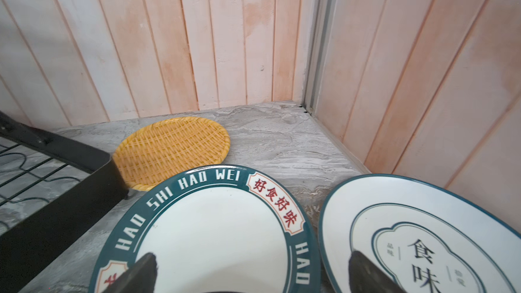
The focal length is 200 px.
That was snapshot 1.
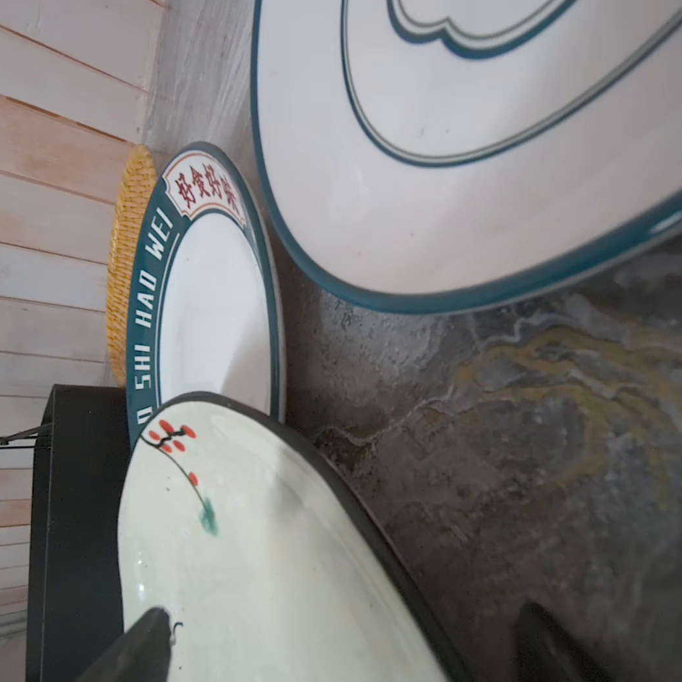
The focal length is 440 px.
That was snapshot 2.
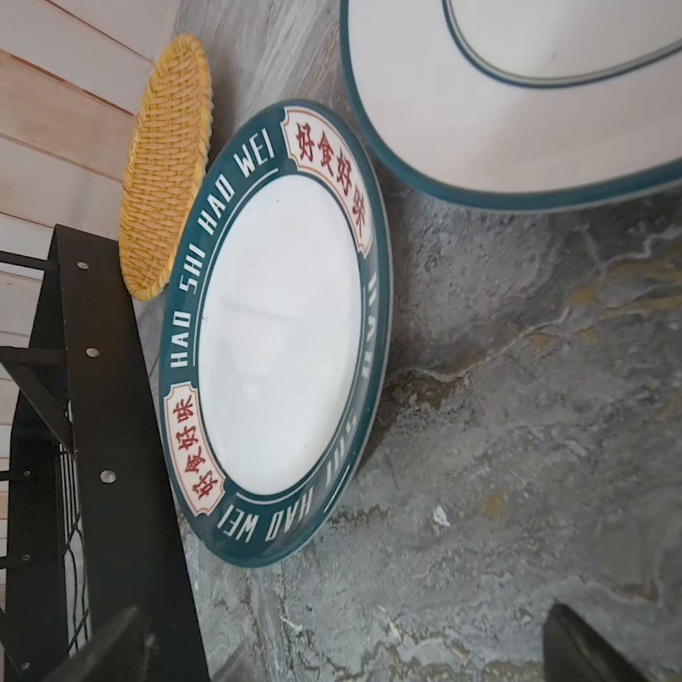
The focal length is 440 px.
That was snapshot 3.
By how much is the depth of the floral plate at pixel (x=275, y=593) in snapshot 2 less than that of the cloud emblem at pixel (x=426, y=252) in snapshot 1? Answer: 68 millimetres.
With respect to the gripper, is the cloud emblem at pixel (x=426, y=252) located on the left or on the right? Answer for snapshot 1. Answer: Right.
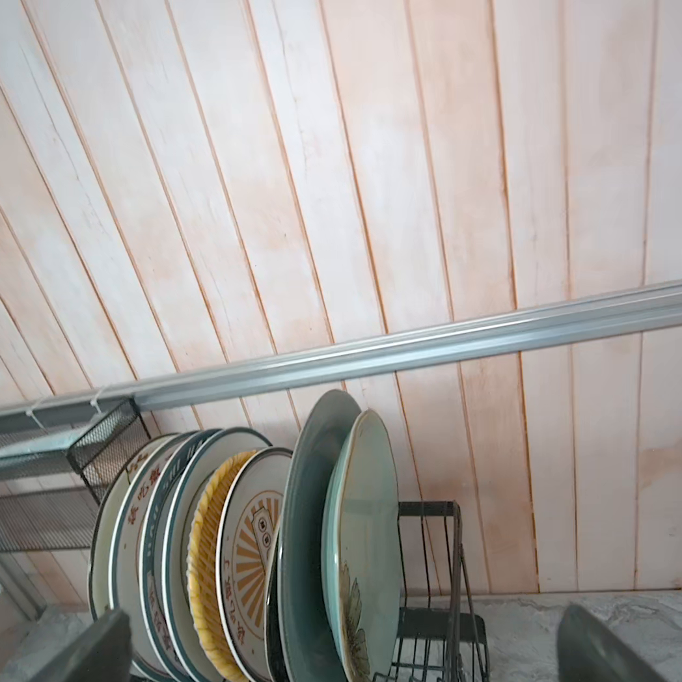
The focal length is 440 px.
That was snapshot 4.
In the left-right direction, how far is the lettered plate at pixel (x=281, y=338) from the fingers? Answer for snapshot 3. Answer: Left 28 millimetres.
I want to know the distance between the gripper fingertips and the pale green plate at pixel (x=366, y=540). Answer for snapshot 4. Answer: 261 millimetres.
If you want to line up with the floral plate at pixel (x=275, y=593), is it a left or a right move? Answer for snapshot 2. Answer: Left.
